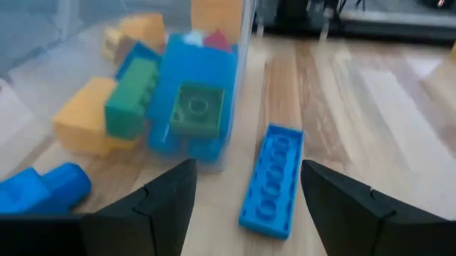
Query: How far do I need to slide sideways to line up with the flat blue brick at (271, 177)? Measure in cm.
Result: 2.2 right
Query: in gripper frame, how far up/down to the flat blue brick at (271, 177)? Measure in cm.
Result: 3.8 down
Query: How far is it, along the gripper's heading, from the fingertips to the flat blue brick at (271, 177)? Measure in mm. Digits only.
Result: 52
